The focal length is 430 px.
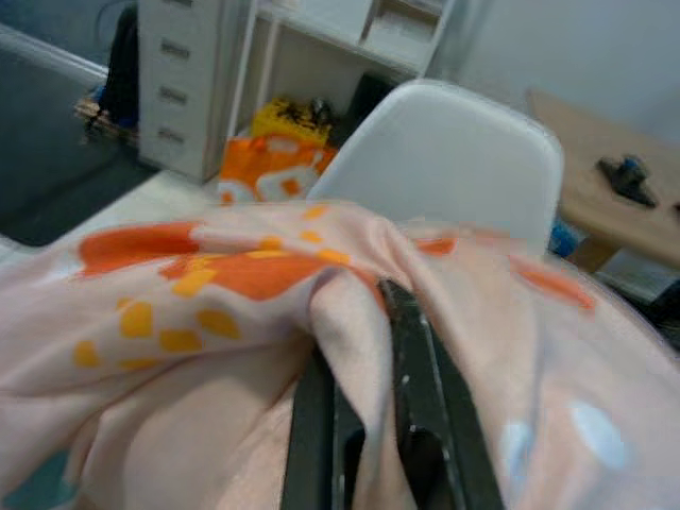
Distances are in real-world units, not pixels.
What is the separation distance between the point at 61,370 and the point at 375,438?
0.087 metres

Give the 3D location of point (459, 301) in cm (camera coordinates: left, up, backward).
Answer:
(-3.1, -1.3, -11.5)

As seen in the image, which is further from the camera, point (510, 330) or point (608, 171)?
point (608, 171)

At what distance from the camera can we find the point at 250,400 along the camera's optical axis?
98 mm

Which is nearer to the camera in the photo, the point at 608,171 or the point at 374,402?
the point at 374,402

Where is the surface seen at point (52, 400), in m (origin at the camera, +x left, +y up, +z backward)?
(0.077, -0.039, -0.112)

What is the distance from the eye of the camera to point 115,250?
0.132 meters

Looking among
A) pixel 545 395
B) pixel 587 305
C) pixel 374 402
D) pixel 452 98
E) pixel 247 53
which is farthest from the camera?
pixel 247 53

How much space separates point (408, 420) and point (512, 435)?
0.029 m

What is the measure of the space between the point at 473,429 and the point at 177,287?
0.068 meters

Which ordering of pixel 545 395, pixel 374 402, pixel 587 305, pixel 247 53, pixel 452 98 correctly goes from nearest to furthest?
pixel 374 402 → pixel 545 395 → pixel 587 305 → pixel 452 98 → pixel 247 53

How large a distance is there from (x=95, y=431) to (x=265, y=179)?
3.892ft

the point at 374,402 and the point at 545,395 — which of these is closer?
the point at 374,402

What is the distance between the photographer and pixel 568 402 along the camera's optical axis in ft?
0.316

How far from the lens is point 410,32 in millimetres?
1188

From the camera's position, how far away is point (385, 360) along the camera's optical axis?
75 millimetres

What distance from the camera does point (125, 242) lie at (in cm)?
13.2

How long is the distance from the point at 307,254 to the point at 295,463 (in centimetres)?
5.1

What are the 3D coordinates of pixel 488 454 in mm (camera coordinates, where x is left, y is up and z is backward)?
(-22, -31, -66)

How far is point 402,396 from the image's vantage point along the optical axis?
71 millimetres

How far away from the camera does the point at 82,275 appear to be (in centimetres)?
12.4

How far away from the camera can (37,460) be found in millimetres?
113

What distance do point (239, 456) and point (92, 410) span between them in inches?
1.87
